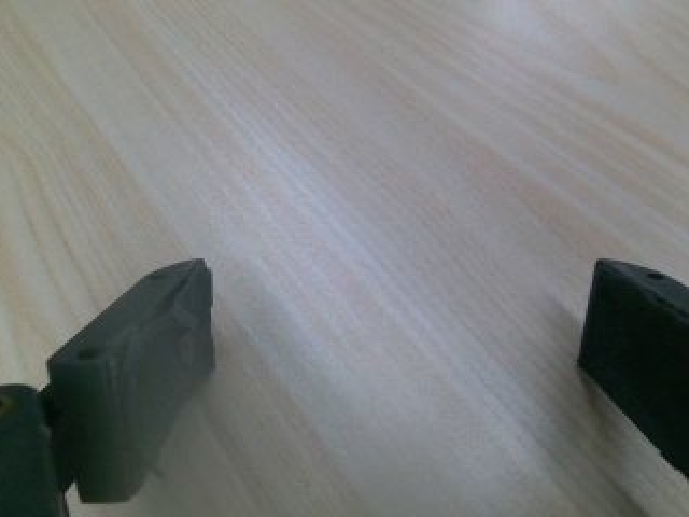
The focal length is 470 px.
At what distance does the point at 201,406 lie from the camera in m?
0.10

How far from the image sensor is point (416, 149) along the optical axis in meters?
0.13

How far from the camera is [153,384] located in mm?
72

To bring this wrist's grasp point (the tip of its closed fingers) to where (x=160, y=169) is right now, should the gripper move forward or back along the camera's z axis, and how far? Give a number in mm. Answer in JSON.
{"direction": "forward", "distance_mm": 19}

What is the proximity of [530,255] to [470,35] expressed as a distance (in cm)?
8.4

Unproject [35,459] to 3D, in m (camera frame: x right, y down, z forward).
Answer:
(-0.033, 0.022, 0.051)

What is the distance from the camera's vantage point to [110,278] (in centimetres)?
11.6

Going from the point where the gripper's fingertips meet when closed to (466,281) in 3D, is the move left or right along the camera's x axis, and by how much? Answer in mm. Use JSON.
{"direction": "right", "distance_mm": 18}

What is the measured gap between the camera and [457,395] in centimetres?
10.1

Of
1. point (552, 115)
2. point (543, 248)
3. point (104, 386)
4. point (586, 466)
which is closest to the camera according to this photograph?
point (104, 386)

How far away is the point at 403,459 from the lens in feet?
0.31

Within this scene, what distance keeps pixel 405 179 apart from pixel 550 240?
1.60 inches

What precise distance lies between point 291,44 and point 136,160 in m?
0.06

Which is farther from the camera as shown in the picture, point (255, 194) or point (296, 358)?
point (255, 194)

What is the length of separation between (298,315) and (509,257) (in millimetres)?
54

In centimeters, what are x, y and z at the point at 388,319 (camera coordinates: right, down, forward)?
(1.0, 1.4, 10.9)

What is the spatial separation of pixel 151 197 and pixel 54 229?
2.5cm

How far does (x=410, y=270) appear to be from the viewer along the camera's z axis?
0.12 meters

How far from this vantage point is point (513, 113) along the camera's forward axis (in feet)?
0.46

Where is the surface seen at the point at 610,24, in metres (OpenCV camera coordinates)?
(0.091, -0.080, 0.157)

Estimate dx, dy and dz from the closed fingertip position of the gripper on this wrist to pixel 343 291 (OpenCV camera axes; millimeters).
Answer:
(-11, 2, 1)

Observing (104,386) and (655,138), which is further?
(655,138)

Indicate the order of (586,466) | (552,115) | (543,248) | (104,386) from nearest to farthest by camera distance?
1. (104,386)
2. (586,466)
3. (543,248)
4. (552,115)

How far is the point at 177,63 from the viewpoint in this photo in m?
0.15

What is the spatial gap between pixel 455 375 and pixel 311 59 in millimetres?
109

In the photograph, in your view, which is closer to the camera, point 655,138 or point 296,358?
point 296,358

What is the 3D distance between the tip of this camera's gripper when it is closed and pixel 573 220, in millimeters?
52
